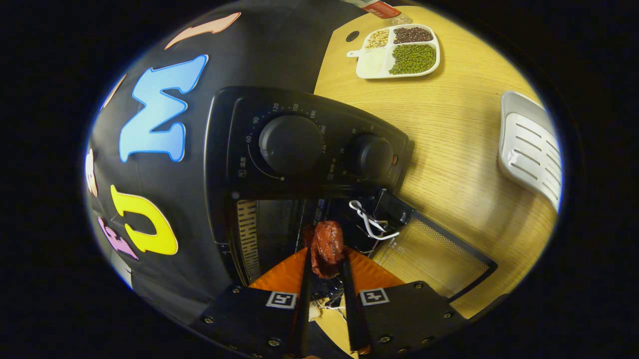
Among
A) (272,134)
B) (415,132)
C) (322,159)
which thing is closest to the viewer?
(272,134)

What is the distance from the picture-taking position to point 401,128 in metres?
0.169

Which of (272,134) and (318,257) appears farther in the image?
(318,257)

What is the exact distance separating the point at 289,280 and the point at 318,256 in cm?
4.1

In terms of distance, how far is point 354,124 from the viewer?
10.8 cm

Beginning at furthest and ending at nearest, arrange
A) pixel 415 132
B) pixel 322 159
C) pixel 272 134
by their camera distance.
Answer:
pixel 415 132, pixel 322 159, pixel 272 134

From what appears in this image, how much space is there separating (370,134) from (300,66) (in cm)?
37.5

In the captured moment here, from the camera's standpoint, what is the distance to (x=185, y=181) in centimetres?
39.2

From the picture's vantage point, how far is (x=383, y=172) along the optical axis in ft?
0.397

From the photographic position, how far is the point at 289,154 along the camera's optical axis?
3.29 inches

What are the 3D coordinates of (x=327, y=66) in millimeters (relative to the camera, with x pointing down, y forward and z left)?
(-331, 299, -17)

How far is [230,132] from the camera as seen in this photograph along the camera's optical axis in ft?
0.241

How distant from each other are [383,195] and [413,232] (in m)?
0.069

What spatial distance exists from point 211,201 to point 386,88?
0.250 m

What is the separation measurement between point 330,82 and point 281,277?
0.393 meters

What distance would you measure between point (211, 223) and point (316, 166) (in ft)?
0.288

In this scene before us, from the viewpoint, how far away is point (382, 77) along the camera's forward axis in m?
0.158

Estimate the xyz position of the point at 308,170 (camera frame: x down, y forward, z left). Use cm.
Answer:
(-0.9, 10.6, 0.8)

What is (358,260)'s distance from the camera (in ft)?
0.363

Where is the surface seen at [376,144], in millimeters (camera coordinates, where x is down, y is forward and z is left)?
(-31, 106, -39)

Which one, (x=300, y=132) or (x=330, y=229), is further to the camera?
(x=330, y=229)

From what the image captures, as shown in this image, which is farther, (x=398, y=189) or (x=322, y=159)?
(x=398, y=189)

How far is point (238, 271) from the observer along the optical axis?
0.382 ft
